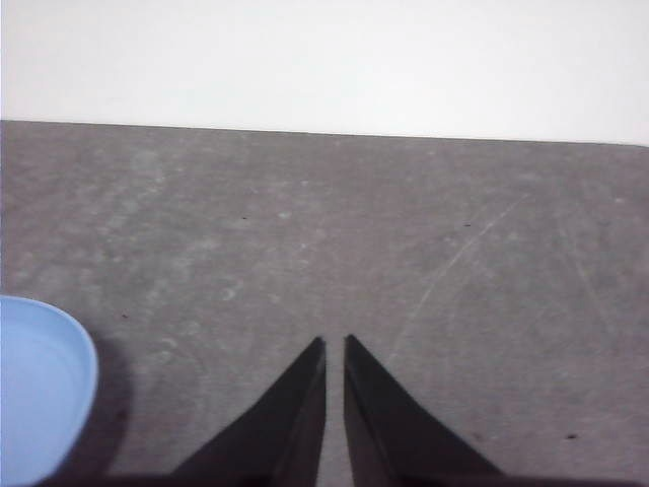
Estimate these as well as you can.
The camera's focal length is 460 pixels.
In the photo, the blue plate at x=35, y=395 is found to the left of the gripper.
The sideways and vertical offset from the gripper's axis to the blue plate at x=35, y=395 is 169 millimetres left and 103 millimetres down.
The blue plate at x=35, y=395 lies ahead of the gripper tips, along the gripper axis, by 107 millimetres.
